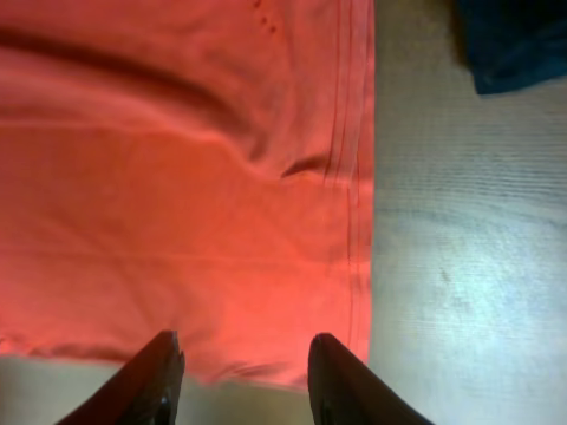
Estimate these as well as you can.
The vertical component of the black garment at 536,39's offset from the gripper axis, in the wrist image, is 71 mm up.
Along where the gripper points, the separation between its tips and the black garment at 536,39 is 99 mm.
In the wrist camera view, aligning the jaws with the T-shirt at 122,142 takes a move of 81 mm left and 8 mm up.
Laterally, the black garment at 536,39 lies away from the gripper tips by 119 mm right.
Counting only the direction the gripper points, the T-shirt at 122,142 is ahead of the jaw tips by 177 mm.
